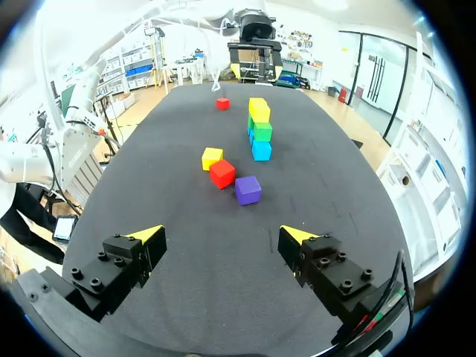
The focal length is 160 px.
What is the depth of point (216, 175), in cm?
23.9
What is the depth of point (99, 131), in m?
0.444
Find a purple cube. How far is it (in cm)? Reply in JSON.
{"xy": [247, 189], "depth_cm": 21.6}
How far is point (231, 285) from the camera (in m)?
0.150
